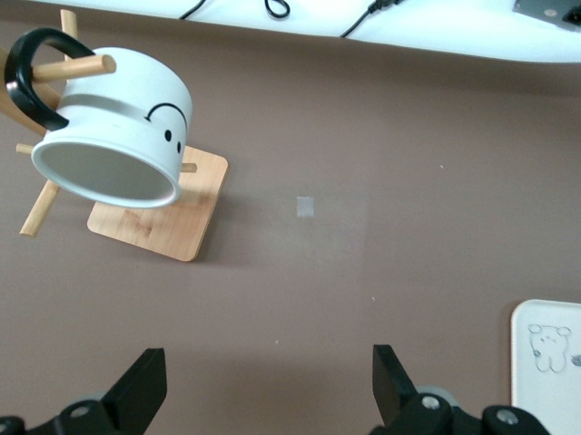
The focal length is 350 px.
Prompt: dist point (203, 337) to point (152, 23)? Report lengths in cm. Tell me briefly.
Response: About 49.5 cm.

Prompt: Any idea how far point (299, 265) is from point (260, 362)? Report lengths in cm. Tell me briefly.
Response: About 14.1 cm, straight-line.

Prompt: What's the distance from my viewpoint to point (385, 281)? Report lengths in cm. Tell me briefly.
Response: It's roughly 50.0 cm from the lens.

